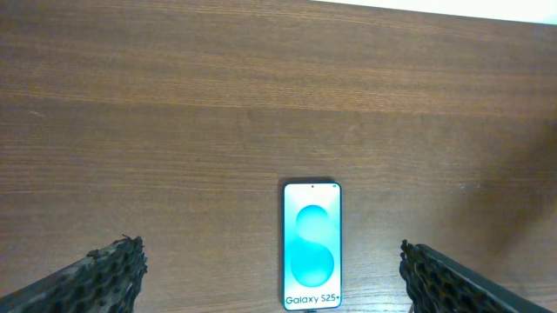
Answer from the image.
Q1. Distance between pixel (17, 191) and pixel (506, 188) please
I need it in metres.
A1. 0.633m.

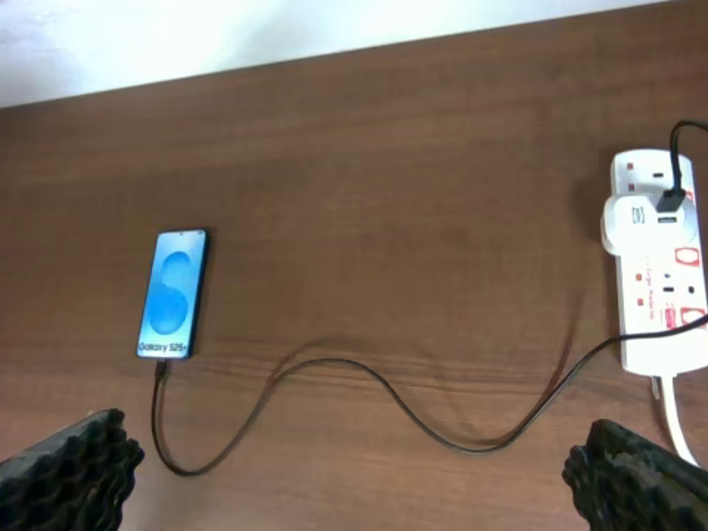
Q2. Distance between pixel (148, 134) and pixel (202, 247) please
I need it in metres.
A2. 0.220m.

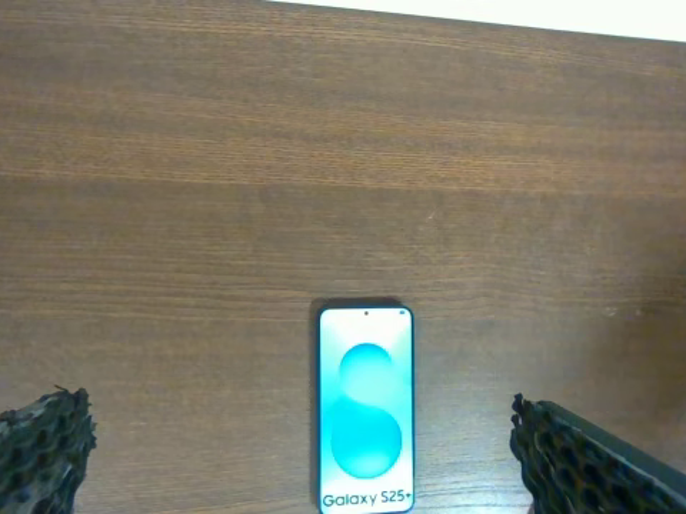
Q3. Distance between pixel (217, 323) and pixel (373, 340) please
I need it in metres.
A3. 0.118m.

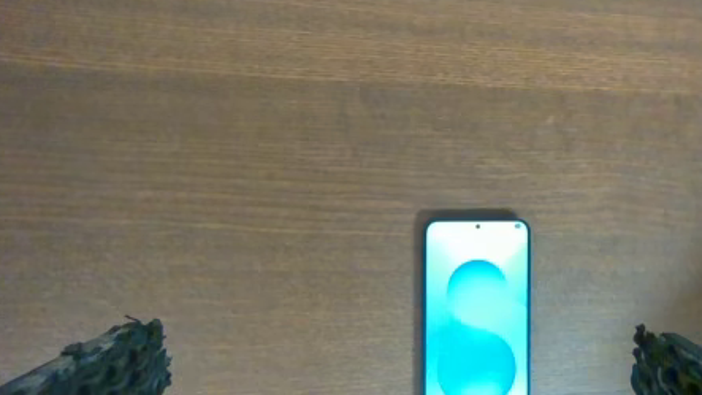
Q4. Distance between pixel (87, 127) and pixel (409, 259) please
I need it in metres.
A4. 0.225m.

